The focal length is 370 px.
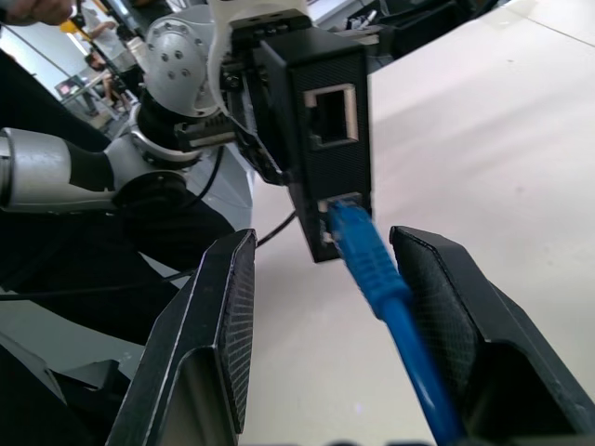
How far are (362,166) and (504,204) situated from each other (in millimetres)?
217

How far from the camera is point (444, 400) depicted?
0.065 metres

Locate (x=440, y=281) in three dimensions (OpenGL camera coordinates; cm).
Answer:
(2.9, -1.1, -7.2)

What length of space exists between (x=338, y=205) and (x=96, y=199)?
0.279 metres

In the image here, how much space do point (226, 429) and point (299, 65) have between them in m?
0.080

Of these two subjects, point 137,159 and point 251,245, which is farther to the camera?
point 137,159

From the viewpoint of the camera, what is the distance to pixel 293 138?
0.335 feet

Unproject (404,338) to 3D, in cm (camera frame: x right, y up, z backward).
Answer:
(2.2, -2.3, -7.1)

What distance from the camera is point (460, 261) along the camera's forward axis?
0.072 metres

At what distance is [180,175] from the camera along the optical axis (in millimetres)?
324

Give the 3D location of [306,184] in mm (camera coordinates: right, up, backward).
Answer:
(4, 11, -104)

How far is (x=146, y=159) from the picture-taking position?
0.991ft

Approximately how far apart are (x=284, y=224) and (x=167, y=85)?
0.152 metres

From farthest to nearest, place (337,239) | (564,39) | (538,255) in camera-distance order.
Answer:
(564,39)
(538,255)
(337,239)

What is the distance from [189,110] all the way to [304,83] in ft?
0.602

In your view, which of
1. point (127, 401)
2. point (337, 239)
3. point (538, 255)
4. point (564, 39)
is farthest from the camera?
point (564, 39)

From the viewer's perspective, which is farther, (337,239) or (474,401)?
(337,239)

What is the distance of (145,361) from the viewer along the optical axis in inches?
2.30

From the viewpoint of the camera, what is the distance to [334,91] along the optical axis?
0.094 m

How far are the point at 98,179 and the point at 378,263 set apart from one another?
0.982 ft

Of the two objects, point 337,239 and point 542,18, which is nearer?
point 337,239

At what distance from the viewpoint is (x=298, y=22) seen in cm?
13.8

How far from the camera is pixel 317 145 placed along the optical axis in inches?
3.91
